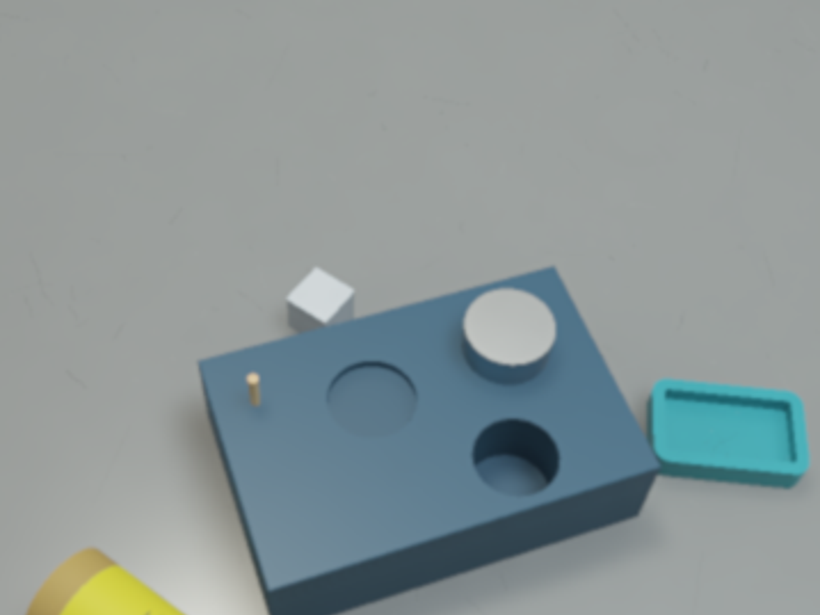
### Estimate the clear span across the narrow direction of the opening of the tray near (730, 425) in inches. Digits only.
1.4

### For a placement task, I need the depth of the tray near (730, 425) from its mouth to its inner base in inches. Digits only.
0.4

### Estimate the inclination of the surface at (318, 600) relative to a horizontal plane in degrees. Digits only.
90

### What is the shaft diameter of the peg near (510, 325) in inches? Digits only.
1.7

